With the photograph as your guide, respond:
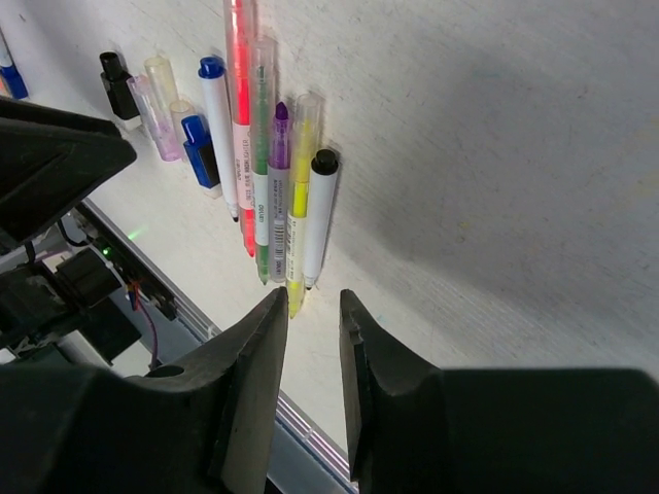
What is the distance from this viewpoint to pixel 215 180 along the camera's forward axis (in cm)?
20.0

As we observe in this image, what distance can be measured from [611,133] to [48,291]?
0.504m

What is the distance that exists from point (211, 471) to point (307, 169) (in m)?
0.110

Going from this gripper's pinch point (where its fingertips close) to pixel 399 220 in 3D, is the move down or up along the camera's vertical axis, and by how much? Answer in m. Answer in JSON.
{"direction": "up", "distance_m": 0.028}

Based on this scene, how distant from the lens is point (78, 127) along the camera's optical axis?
23.1cm

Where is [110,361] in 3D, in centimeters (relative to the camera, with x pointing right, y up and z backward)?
(-45.8, -22.7, -83.6)

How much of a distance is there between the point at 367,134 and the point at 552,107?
0.056 metres

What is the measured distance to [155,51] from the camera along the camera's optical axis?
0.184 metres

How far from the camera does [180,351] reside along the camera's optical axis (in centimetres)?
62.7

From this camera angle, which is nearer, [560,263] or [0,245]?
[560,263]

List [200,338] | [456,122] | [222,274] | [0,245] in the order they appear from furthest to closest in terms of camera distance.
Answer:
[200,338]
[222,274]
[0,245]
[456,122]

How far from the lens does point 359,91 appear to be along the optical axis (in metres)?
0.123

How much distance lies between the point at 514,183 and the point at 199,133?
0.465 ft

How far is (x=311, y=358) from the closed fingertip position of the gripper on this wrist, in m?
0.144

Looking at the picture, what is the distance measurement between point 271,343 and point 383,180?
0.216 ft

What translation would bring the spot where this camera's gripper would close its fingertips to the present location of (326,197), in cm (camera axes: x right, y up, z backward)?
(0.5, 3.8, -0.5)

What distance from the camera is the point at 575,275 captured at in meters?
0.111

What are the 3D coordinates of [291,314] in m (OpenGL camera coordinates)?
(-0.023, -0.037, -0.242)

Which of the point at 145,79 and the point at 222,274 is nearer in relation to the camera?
the point at 145,79

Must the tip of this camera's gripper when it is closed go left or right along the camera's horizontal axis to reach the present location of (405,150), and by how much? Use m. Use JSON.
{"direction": "right", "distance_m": 0.030}

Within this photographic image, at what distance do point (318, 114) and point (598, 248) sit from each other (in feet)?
0.303

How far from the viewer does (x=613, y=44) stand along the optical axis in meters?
0.077

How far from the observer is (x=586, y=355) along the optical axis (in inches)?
4.91

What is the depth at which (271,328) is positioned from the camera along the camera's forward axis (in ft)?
0.365

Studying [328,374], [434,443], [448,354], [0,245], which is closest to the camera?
[434,443]

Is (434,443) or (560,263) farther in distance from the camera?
(560,263)

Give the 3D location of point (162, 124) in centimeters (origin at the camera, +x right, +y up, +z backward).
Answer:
(-8.6, 6.7, -20.7)
